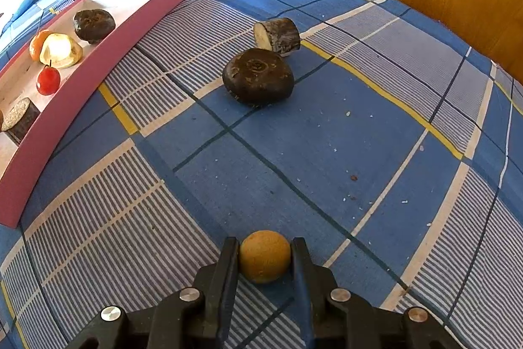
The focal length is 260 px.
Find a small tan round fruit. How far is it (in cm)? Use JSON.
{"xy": [265, 250], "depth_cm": 10.7}
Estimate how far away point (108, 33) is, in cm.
20.0
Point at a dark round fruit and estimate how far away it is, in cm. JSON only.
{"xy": [259, 78], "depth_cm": 15.2}
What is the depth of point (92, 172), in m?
0.139
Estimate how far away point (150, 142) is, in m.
0.152
